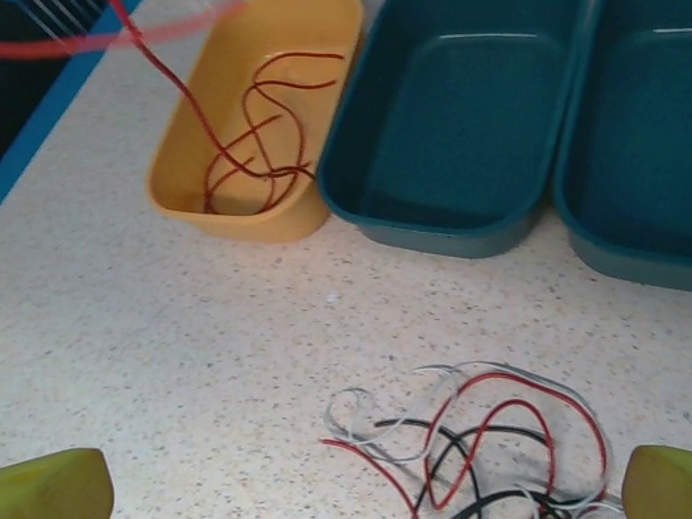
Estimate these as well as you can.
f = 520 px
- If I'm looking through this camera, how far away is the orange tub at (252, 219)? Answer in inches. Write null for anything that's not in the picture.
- about 15.3 inches
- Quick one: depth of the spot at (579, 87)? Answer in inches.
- about 13.5 inches
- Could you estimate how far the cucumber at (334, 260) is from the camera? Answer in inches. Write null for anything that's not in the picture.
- null
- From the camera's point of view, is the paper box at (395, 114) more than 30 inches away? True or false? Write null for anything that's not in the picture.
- null
